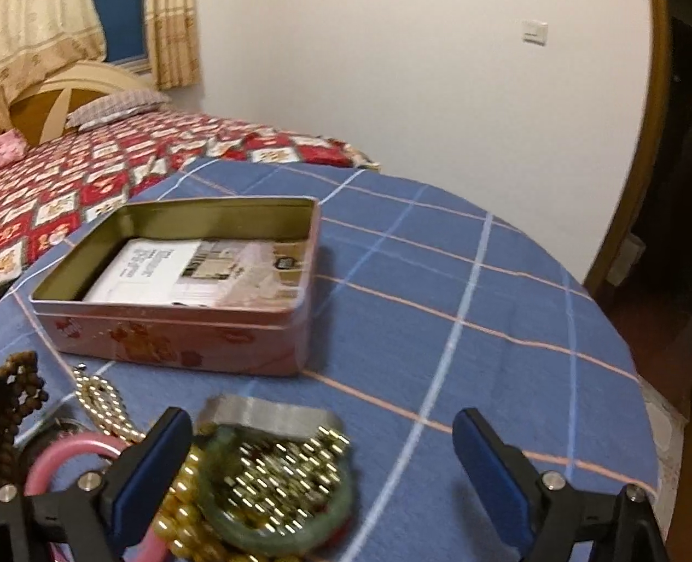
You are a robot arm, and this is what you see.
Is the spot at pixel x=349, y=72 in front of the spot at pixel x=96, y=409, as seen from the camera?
no
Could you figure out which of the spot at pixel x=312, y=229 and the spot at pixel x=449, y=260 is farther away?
The spot at pixel x=449, y=260 is the more distant one.
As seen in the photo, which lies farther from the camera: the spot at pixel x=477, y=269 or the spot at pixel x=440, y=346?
The spot at pixel x=477, y=269 is the farther one.
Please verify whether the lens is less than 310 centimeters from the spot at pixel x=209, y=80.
yes
